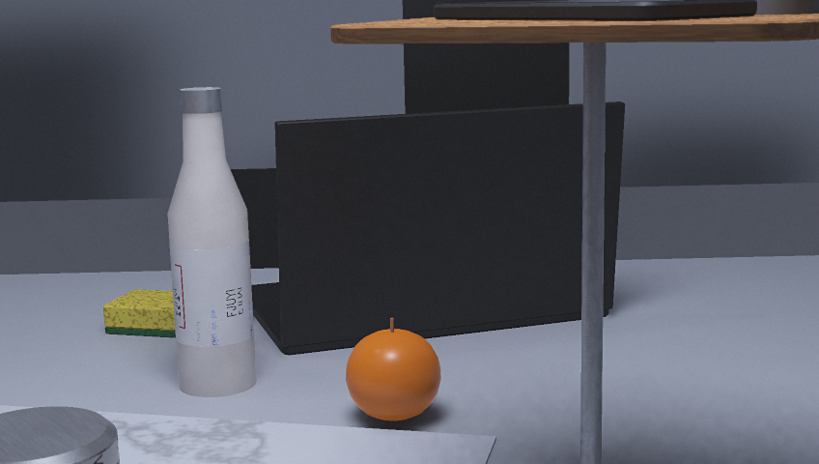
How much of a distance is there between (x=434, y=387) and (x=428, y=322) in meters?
0.21

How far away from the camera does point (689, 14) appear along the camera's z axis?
49.2 centimetres

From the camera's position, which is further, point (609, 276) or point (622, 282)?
point (622, 282)

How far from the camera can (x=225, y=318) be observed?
0.87 metres

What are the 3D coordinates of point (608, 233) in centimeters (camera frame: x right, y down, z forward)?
(18.0, 0.1, 104.0)

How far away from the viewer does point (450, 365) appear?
938mm

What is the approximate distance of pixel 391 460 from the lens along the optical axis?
0.74m

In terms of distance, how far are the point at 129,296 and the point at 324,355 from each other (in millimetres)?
218

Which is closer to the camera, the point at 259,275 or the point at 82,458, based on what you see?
the point at 82,458

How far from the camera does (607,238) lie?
1.04 metres

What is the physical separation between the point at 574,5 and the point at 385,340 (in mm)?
344

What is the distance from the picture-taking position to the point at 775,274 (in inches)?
47.65

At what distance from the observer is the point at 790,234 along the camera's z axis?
4.23 metres

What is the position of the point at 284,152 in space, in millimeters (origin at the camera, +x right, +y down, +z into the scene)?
(-100, -64, 923)

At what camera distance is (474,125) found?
969 mm

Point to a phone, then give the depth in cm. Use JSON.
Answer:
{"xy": [596, 10], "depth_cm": 50.3}

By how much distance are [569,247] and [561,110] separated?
126 mm

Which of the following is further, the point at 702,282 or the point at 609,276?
the point at 702,282
